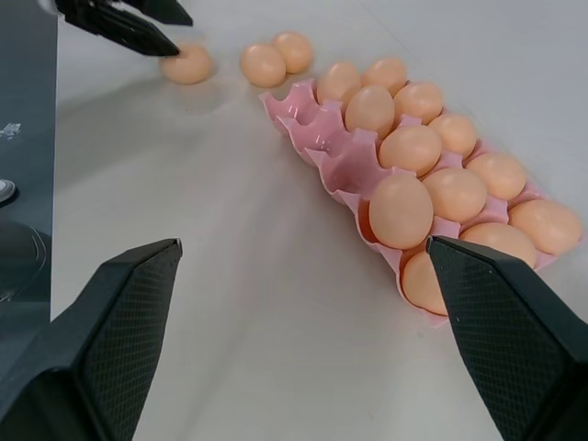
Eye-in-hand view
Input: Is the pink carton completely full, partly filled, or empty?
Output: Partly filled
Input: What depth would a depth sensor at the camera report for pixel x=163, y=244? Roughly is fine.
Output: around 94 mm
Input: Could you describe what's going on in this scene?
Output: A pink egg carton holding a number of light brown eggs sits at an angle on a pale tabletop, with a few more eggs lying loose beyond it. Two dark gripper fingers reach in from the bottom of the view, and another dark gripper-like tool is near a loose egg at the upper left. A dark area is visible past the table's left side.
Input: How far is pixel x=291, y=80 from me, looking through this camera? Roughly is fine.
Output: around 375 mm
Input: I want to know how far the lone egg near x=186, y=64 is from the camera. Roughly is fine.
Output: around 349 mm
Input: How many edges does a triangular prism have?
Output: Nine
